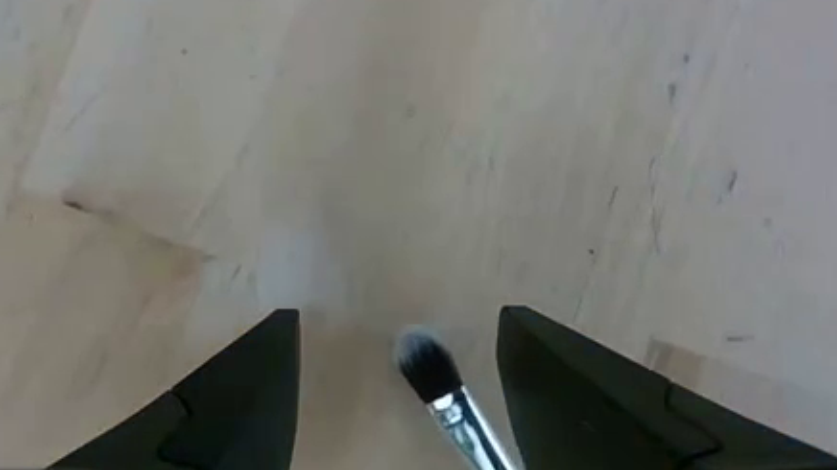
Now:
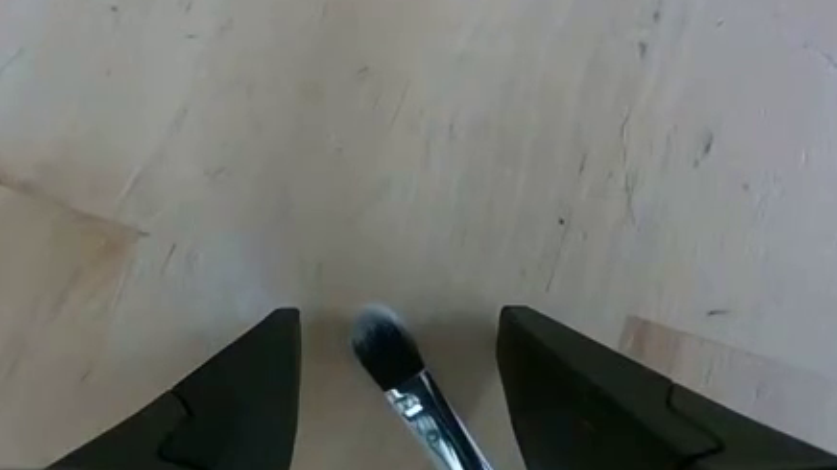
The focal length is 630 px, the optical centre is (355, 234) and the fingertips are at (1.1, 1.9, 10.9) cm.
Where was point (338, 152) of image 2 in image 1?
[386, 184]
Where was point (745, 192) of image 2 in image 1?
[767, 228]
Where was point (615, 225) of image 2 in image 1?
[641, 256]
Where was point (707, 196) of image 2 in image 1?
[730, 230]
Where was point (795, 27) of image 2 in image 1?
[821, 71]
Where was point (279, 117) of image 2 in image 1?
[332, 152]
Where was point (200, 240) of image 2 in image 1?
[261, 262]
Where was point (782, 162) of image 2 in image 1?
[803, 199]
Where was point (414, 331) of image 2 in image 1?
[452, 349]
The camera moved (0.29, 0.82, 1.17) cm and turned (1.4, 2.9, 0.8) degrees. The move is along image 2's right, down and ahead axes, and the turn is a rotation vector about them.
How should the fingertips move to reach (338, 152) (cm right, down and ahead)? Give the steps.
Match in image 1: (386, 184)
Lens distortion: small
Without the rotation = (386, 184) rotated by (-1.4, -2.9, -0.8) degrees = (353, 199)
Parallax in y = 199 - 152 = 47 px
Pixels from centre = 199 - 234 = -35 px
Depth = (focal length · move down - pixels from centre · move ahead) / parallax = (630 · 0.82 - (-35) · 1.17) / 47 = (516.6 - (-40.95)) / 47 = 557.55 / 47 = 11.9 cm
Right of the camera = (x - centre x) · depth / focal length = (338 - 355) · 11.9 / 630 = -0.3 cm
Down from the camera = (y - centre y) · depth / focal length = (152 - 234) · 11.9 / 630 = -1.5 cm
Offset = (right, down, depth) - fingertips = (-0.3, -1.5, 11.9) - (1.1, 1.9, 10.9) = (-1.4, -3.4, 1.0) cm
Between the fingers? no
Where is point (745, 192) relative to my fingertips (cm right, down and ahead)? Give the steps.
Match in image 1: (767, 228)
Lens distortion: small
Without the rotation = (767, 228) rotated by (-1.4, -2.9, -0.8) degrees = (723, 238)
Parallax in y = 238 - 192 = 46 px
Pixels from centre = 238 - 234 = 4 px
Depth = (focal length · move down - pixels from centre · move ahead) / parallax = (630 · 0.82 - 4 · 1.17) / 46 = (516.6 - 4.68) / 46 = 511.92 / 46 = 11.1 cm
Right of the camera = (x - centre x) · depth / focal length = (745 - 355) · 11.1 / 630 = 6.9 cm
Down from the camera = (y - centre y) · depth / focal length = (192 - 234) · 11.1 / 630 = -0.7 cm
Offset = (right, down, depth) - fingertips = (6.9, -0.7, 11.1) - (1.1, 1.9, 10.9) = (5.8, -2.6, 0.2) cm
Between the fingers? no
